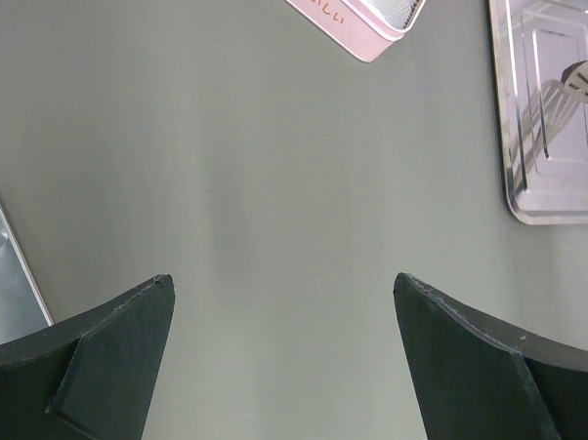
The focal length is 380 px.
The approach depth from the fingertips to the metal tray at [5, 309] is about 50 millimeters.
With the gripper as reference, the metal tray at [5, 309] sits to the left.
